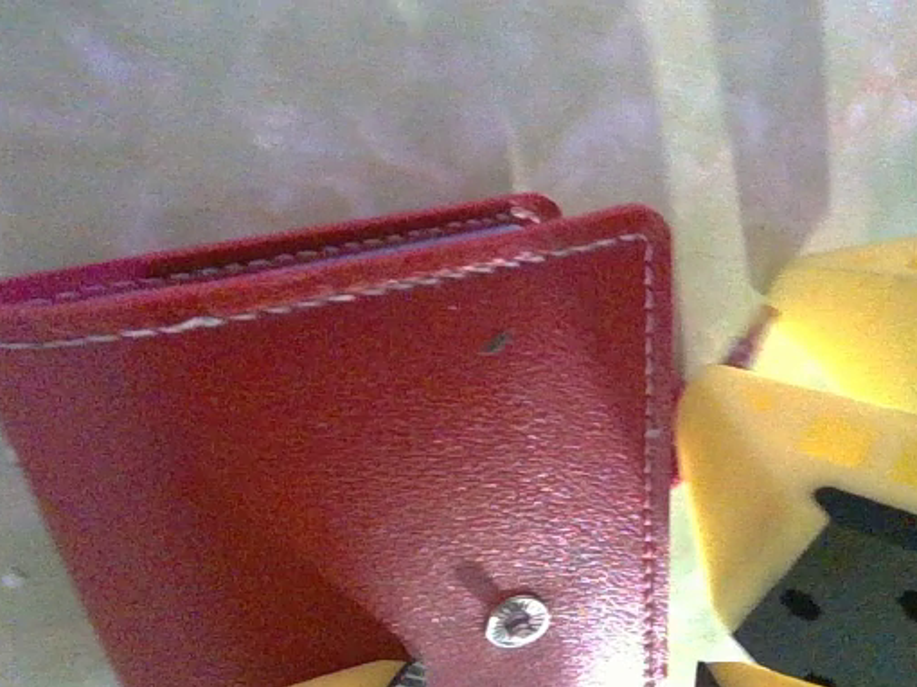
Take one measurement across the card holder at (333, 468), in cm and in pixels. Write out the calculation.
True size: about 7.4 cm
Edge pixels: (79, 598), (668, 502)
Size in the image = sqrt((668 - 79)^2 + (598 - 502)^2) = 597 px
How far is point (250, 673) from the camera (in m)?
0.083
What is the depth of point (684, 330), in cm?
14.0
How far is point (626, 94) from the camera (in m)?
0.113
